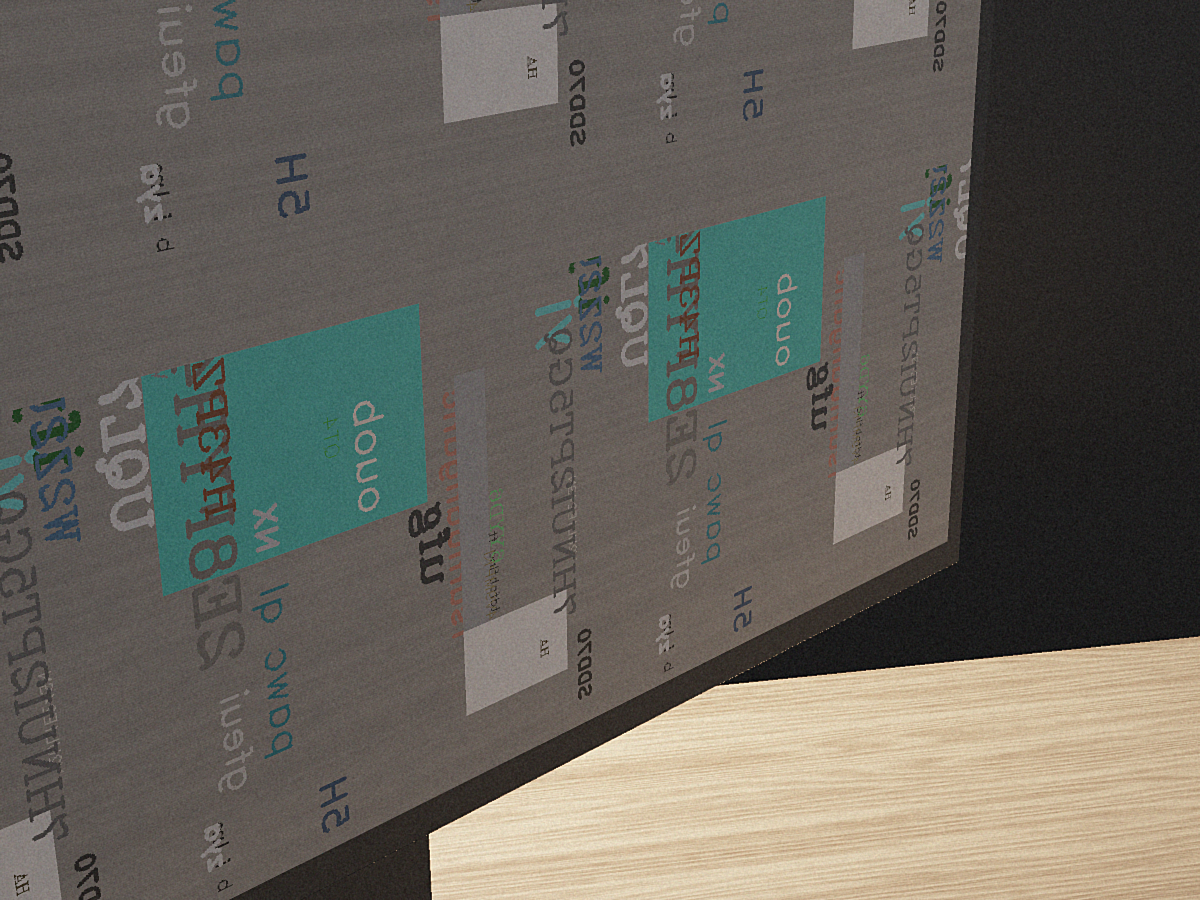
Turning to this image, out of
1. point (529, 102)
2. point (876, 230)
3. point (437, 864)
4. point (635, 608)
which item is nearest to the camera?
point (529, 102)

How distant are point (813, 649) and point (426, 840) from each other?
652 mm

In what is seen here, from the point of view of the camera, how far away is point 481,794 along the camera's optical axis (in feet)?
1.745

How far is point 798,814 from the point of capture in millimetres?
779

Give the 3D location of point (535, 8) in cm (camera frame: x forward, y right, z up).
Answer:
(47.3, -1.6, 11.3)

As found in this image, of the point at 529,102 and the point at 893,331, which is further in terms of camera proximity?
the point at 893,331

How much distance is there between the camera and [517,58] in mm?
473

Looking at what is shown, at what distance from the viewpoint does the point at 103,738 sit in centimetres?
43.1

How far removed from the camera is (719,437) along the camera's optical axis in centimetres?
57.0

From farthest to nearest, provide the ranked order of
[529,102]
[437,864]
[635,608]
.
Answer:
[437,864] → [635,608] → [529,102]

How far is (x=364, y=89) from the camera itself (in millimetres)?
440

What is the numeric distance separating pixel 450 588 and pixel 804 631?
0.171 m

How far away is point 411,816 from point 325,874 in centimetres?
3.0

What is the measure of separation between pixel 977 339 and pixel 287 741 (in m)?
0.719

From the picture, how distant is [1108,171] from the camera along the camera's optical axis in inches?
42.82

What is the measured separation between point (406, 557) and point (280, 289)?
87 millimetres

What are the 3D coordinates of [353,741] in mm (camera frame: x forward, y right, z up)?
(489, -65, -77)

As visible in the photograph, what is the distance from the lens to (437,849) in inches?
29.77

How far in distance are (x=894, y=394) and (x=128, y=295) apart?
1.003ft

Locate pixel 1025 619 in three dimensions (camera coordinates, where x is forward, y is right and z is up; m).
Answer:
(1.183, 0.272, -0.108)

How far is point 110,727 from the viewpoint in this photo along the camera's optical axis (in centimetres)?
43.2
